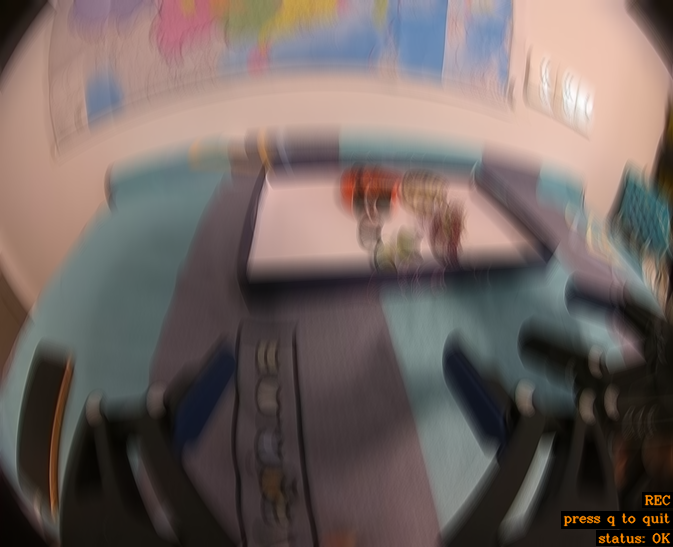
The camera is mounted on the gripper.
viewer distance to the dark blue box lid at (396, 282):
18.5 centimeters
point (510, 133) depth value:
35.5 centimeters
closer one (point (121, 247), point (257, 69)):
Point (121, 247)
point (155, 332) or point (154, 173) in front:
Point (155, 332)
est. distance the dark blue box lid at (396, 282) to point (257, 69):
35.0 centimeters
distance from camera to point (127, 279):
19.0 centimeters
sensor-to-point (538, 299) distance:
18.9 centimeters
